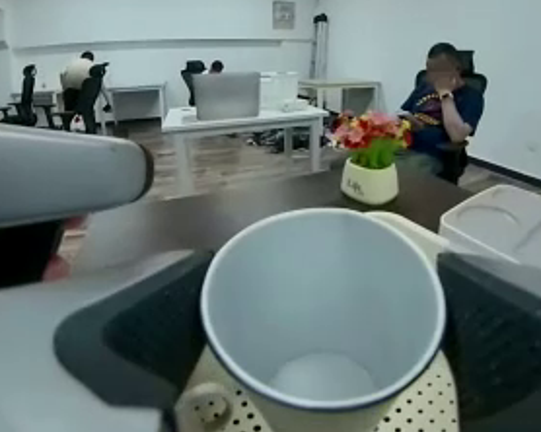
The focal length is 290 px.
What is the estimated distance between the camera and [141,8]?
3927 millimetres

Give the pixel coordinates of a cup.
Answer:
(324, 325)

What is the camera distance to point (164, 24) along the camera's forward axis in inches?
163.50

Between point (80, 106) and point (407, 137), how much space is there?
3.114m

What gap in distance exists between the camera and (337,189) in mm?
668

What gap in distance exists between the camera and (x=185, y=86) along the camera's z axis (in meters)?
4.801

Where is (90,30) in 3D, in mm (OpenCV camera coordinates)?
(-3150, -2758, 3907)

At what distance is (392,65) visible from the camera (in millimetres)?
3170

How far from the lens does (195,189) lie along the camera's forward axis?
102.29 inches

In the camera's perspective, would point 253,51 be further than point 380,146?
Yes

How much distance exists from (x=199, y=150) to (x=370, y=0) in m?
3.156

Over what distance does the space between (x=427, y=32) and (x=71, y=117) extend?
3876 mm

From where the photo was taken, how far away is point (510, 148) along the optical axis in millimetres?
2056

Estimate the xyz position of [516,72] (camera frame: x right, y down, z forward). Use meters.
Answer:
(2.096, -1.070, 1.731)

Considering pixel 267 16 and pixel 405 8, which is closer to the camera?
pixel 405 8

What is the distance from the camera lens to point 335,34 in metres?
4.190

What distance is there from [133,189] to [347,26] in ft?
16.109

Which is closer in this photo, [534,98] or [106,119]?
[534,98]
